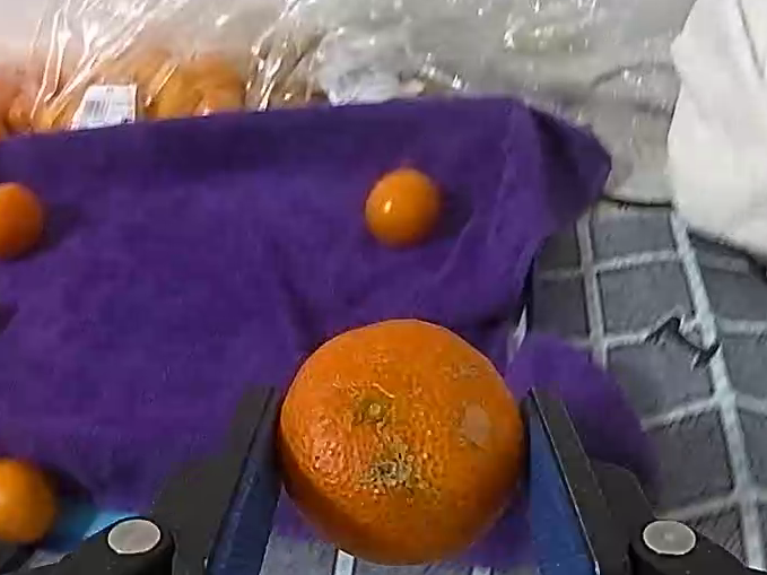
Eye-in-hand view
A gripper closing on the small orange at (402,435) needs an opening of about 3.8 centimetres.
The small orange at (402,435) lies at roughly 9.9 centimetres from the camera.
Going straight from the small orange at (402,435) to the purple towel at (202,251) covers 25.0 centimetres.
